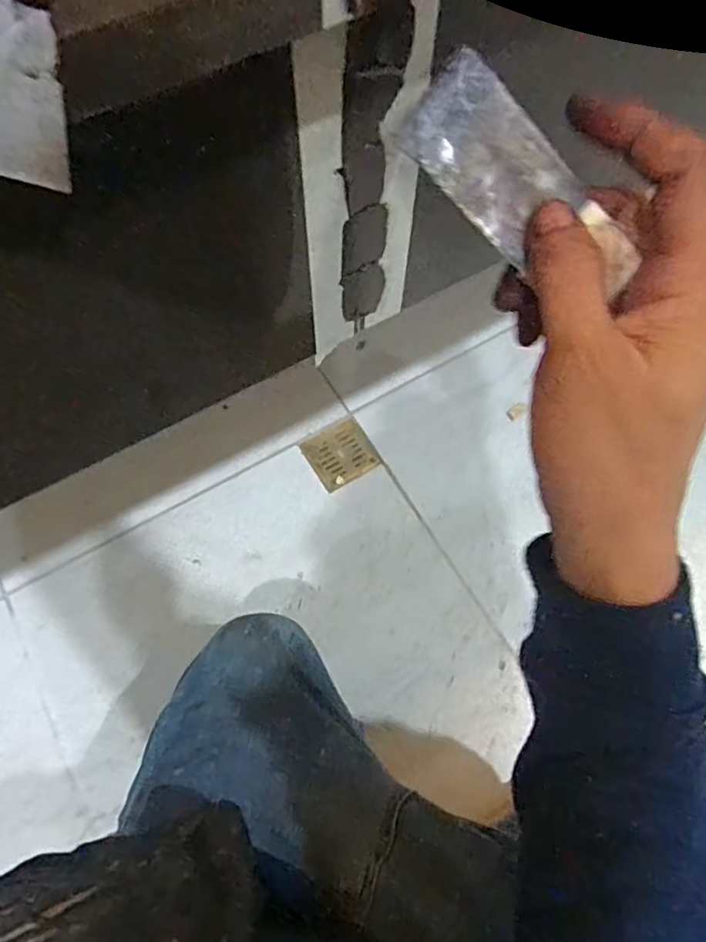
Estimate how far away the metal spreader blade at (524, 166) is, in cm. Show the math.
Opposite edges: (425, 89), (619, 295)
Real size: about 10.3 cm
Size in the image = sqrt((619 - 425)^2 + (295 - 89)^2) = 283 px
Focal length: about 590 px
Distance from the camera = focal length * real size / size in the image = 590 * 10.3 / 283 = 21.5 cm
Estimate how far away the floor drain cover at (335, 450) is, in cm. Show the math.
Opposite edges: (312, 470), (367, 437)
Real size: about 10.7 cm
Size in the image = sqrt((367 - 312)^2 + (470 - 437)^2) = 64 px
Distance from the camera = focal length * real size / size in the image = 590 * 10.7 / 64 = 98.6 cm
